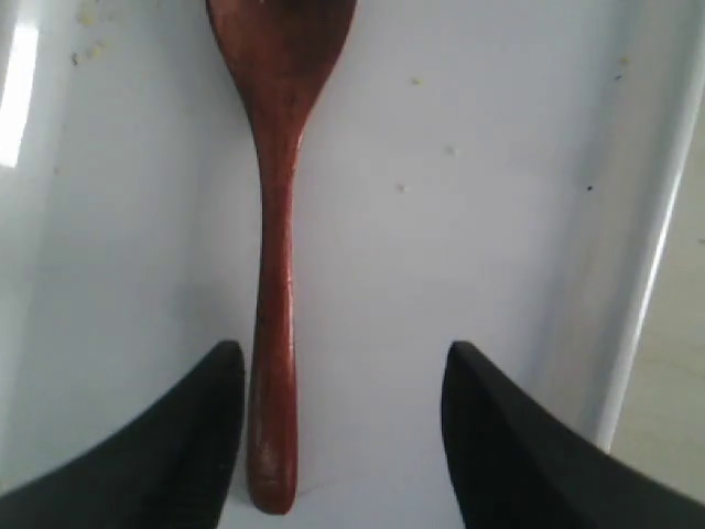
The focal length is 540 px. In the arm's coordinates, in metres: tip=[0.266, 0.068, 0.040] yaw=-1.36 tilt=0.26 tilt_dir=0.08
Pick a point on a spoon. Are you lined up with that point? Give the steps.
Spoon: pixel (277, 277)
Going straight down, the gripper lands at: (340, 327)
Offset right in the picture ≈ -0.019 m
Offset up in the picture ≈ 0.018 m
Picture right, in the arm's axes = (cos(yaw), sin(yaw)) = (cos(-1.36), sin(-1.36)) = (0.209, -0.978)
Picture up, in the arm's axes = (-sin(yaw), cos(yaw)) = (0.978, 0.209)
Move = offset right · picture right + offset up · picture up = -0.019 · (0.209, -0.978) + 0.018 · (0.978, 0.209) = (0.014, 0.022) m
Goal = tip + move = (0.266, 0.068) + (0.014, 0.022) = (0.280, 0.090) m
Distance to move = √(0.014² + 0.022²) = 0.026 m
Lined up (within 0.02 m)? 0.026 ≥ 0.02, so no
